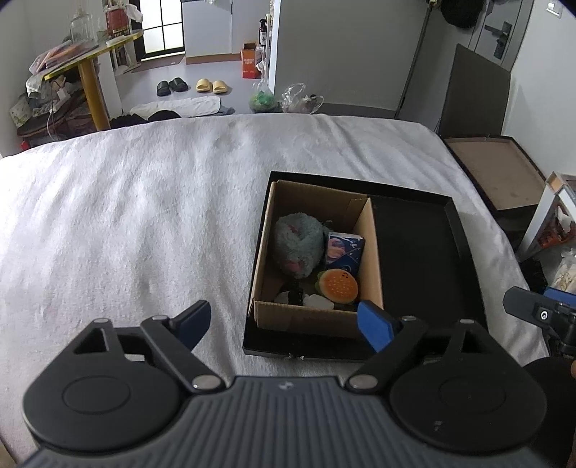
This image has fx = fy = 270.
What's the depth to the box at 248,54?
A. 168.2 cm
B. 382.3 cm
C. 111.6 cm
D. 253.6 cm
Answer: A.
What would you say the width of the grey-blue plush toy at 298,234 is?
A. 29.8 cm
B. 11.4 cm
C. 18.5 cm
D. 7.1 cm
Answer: D.
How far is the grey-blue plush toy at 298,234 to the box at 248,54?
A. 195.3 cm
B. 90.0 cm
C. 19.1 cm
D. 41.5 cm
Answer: A.
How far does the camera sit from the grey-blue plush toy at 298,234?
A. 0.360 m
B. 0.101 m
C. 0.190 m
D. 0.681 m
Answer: A.
